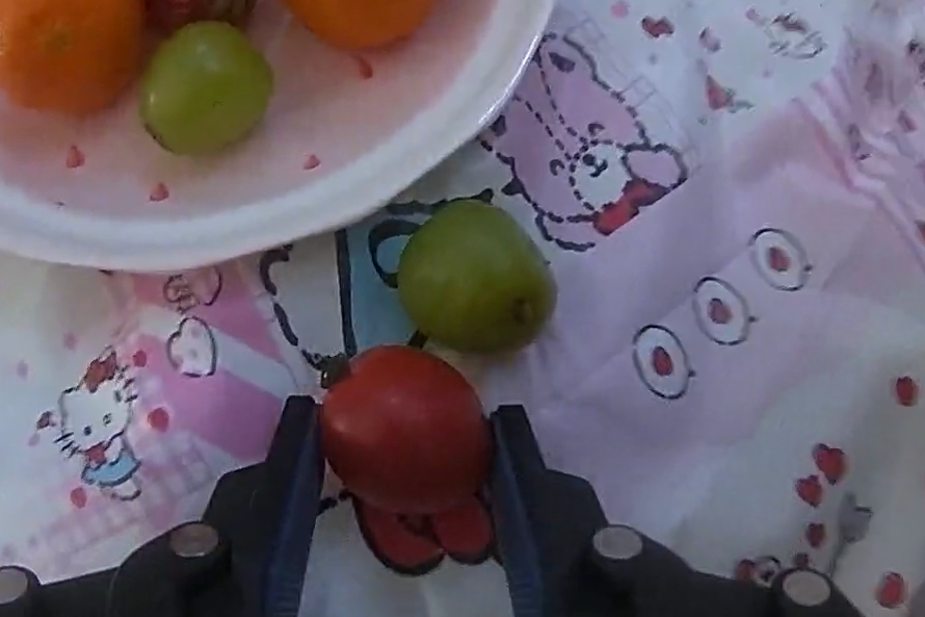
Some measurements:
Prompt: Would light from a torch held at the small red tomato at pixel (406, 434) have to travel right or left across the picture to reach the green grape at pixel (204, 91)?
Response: left

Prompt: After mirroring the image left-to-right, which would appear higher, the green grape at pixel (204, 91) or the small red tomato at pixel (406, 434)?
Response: the green grape

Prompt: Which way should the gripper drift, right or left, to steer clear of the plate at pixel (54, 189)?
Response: right

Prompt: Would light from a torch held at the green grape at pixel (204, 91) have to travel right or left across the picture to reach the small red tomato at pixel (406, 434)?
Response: right

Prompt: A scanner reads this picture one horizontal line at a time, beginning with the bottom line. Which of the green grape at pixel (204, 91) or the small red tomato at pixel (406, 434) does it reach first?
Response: the small red tomato

